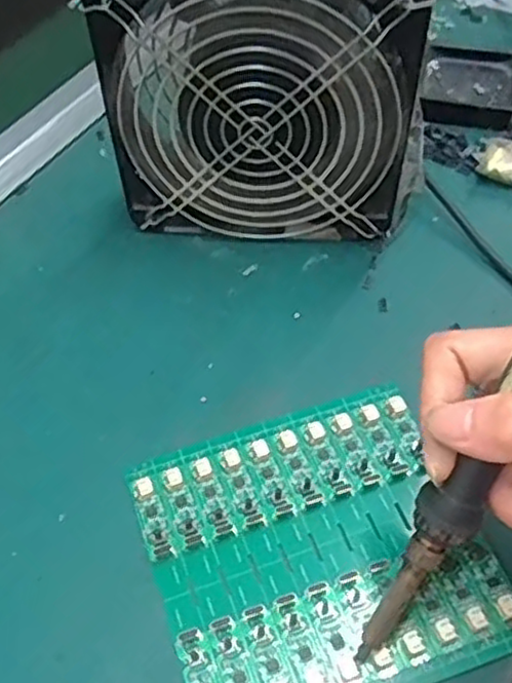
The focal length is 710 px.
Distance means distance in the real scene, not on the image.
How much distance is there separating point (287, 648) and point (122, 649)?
6.8 cm

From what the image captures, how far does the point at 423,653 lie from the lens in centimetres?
27.7

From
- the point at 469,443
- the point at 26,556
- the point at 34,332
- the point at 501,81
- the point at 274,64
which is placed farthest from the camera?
the point at 501,81

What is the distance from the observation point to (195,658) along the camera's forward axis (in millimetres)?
277

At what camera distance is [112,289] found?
1.304 feet

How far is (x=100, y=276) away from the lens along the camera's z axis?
40.3 centimetres

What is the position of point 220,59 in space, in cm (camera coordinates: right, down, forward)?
(-1.7, -12.8, 33.9)

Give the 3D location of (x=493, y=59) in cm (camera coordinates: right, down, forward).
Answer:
(16.1, -19.1, 50.8)

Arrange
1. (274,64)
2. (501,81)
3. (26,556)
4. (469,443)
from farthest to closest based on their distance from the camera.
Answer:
(501,81) > (274,64) > (26,556) > (469,443)

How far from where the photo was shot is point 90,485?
32.8 centimetres

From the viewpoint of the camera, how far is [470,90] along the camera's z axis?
49.4cm

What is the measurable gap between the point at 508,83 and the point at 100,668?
44.0 centimetres

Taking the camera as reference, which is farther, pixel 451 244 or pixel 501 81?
pixel 501 81

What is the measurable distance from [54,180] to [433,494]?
319 mm

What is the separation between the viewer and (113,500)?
322 mm

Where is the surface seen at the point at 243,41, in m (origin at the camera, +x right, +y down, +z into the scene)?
(-0.006, -0.133, 0.333)

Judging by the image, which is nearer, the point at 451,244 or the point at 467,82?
the point at 451,244

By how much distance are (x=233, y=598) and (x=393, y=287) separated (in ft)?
0.635

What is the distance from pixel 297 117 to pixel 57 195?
167 millimetres

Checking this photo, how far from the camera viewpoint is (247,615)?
287 mm

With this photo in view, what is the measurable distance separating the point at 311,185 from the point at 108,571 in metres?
0.221

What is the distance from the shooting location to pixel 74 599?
29.4cm
